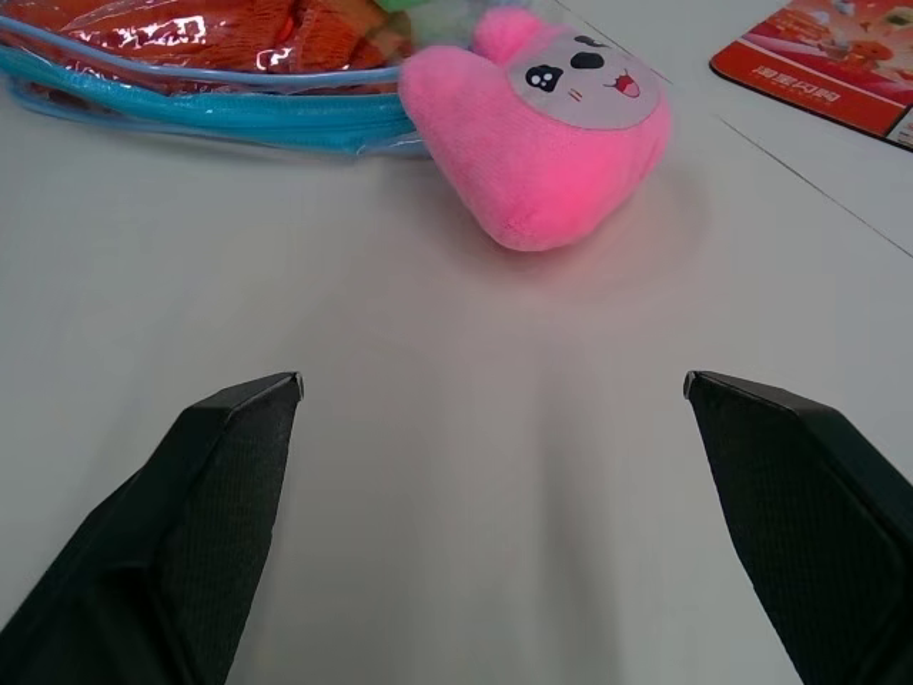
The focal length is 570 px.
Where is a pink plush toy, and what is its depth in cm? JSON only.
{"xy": [544, 122], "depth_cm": 18.7}
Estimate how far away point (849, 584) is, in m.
0.062
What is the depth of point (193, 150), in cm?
26.6
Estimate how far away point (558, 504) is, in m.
0.161
